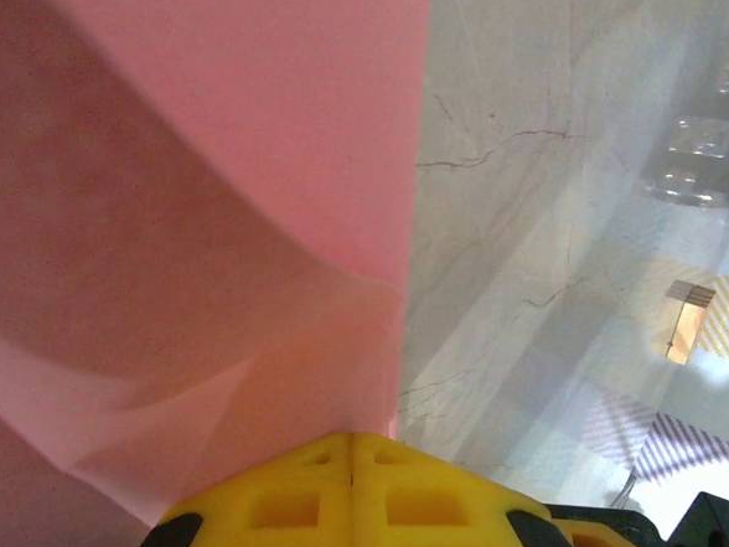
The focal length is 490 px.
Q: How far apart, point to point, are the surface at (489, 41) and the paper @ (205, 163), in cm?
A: 5.8 cm
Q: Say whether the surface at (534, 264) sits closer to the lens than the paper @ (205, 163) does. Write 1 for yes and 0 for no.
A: 0
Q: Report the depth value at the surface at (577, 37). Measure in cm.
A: 10.9 cm
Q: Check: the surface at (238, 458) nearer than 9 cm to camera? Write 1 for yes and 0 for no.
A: 1
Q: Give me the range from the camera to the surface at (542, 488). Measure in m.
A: 0.235 m
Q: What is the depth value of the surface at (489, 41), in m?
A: 0.085 m
